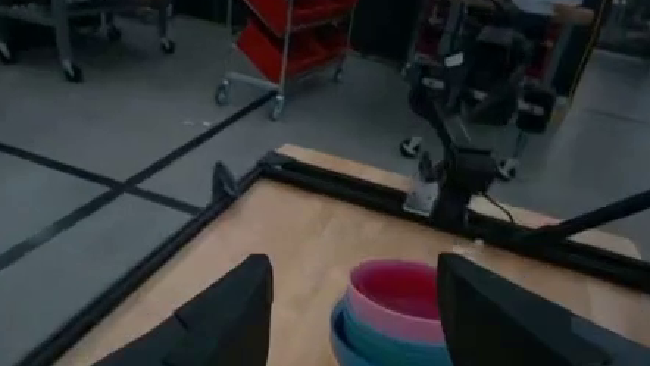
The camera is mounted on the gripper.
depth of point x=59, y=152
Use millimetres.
About 2359 millimetres from the camera.
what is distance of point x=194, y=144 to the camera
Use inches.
I'd say 104.7 inches.
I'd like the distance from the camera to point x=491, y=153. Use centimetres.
I'd estimate 81.5 centimetres.
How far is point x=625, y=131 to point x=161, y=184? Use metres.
They're about 3.915 metres apart.
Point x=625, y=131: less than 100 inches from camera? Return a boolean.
False
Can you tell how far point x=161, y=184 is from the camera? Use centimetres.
The camera is 224.0 centimetres from point x=161, y=184.
